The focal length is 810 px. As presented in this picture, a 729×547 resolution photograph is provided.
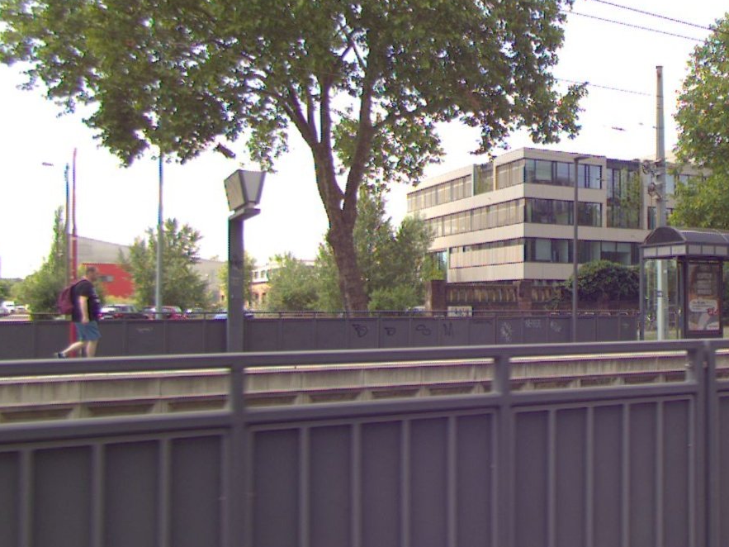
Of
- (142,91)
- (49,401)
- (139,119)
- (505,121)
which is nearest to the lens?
(49,401)

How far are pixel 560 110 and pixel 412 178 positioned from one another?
23.9ft

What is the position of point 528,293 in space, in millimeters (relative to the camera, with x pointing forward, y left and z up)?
(39912, -8187, -963)

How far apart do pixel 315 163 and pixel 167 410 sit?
17.4m

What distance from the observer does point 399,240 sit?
50.6 m

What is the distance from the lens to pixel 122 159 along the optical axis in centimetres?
2723

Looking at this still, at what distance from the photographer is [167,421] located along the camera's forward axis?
12340mm

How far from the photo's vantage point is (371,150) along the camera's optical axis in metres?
29.9

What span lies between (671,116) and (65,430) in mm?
31999

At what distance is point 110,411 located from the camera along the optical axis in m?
12.2

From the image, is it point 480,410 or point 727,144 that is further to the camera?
point 727,144

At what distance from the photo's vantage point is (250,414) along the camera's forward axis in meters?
12.8

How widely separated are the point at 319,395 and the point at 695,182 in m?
29.5

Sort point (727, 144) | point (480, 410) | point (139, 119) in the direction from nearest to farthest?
point (480, 410) < point (139, 119) < point (727, 144)

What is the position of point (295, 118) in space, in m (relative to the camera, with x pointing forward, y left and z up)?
(29.40, 2.25, 5.17)

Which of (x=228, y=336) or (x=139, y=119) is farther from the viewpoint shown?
(x=139, y=119)

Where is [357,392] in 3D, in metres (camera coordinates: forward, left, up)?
(13.21, 0.06, -1.82)

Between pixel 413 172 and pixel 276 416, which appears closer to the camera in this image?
pixel 276 416

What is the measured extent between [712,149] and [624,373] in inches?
918

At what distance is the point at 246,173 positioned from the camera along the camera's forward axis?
1536cm

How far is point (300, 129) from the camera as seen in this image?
29297 mm

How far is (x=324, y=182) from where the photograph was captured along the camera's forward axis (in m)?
26.9

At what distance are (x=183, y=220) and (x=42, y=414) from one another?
230 feet
